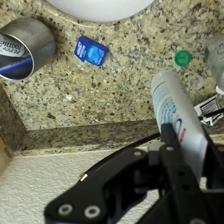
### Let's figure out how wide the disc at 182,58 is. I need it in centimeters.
roughly 3.3 centimeters

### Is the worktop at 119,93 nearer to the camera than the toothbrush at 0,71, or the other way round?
the toothbrush

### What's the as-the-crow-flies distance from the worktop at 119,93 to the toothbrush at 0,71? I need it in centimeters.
roughly 22.9 centimeters

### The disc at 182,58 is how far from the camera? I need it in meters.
roughly 0.450 meters

